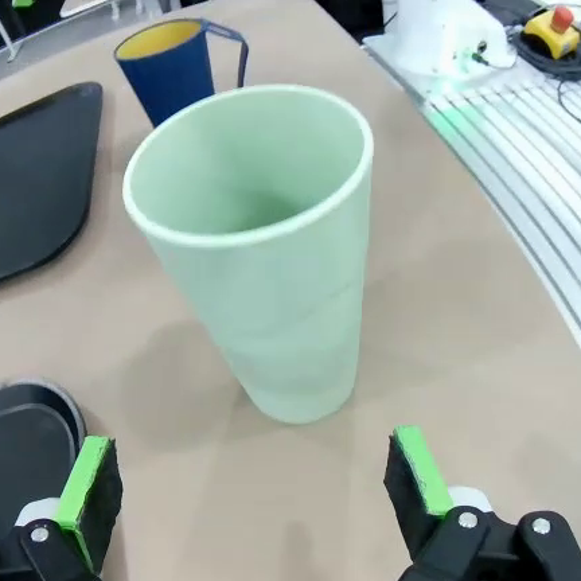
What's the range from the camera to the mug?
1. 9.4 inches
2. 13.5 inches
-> 2. 13.5 inches
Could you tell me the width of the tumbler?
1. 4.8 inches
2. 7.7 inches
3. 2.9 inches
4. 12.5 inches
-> 3. 2.9 inches
